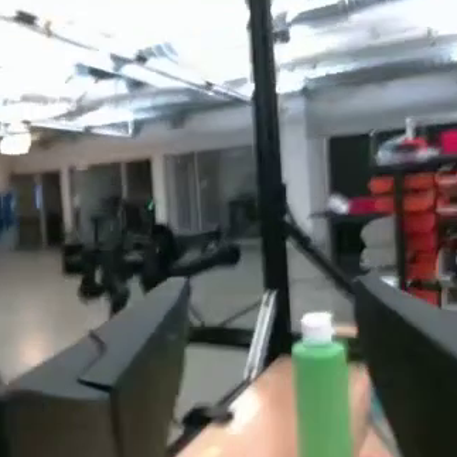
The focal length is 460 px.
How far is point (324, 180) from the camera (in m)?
4.913
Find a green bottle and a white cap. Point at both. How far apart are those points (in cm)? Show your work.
Green bottle: pixel (319, 353), depth ≈ 41.2 cm
White cap: pixel (316, 320), depth ≈ 42.7 cm
Difference across the image ≈ 2.6 cm
Depth difference = 42.7 − 41.2 = 1.5 cm
Total distance = √(difference across the image² + depth difference²) = √(2.6² + 1.5²) = 3.0 cm
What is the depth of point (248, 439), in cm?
52.8
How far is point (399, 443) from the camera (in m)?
0.084
